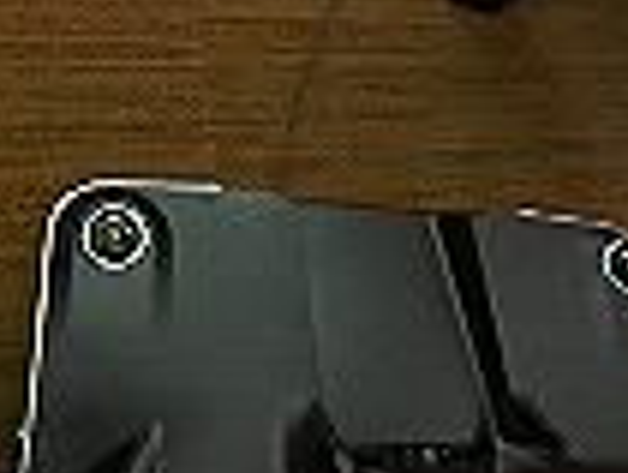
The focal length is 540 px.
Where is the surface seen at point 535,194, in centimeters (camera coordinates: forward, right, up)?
(98.2, 37.0, 7.2)

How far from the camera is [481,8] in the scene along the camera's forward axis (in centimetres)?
89.2

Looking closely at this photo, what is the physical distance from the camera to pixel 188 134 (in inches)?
30.66

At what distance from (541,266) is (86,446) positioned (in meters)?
0.47

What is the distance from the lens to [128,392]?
1.343ft

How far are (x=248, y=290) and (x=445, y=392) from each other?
0.21 metres

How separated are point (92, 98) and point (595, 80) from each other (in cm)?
89.1

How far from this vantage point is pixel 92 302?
41.6 cm

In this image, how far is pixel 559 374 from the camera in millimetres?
579

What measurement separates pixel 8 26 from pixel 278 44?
397mm

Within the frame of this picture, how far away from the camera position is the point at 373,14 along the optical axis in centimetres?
89.8

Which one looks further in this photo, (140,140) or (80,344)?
(140,140)

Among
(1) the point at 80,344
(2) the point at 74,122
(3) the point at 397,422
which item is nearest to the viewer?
(1) the point at 80,344

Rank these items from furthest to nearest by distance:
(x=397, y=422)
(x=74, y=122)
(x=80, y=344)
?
(x=74, y=122) → (x=397, y=422) → (x=80, y=344)

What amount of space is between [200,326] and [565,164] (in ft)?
2.59

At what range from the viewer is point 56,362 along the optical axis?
397 millimetres

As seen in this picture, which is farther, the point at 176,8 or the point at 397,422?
the point at 176,8

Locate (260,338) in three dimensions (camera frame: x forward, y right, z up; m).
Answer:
(0.458, -0.046, -0.086)

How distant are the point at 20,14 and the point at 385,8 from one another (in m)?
0.56

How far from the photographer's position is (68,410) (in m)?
0.39

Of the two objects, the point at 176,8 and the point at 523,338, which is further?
the point at 176,8

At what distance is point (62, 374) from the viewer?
0.40 m

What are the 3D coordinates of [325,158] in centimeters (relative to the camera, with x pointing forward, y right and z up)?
(83.0, 1.6, 11.8)
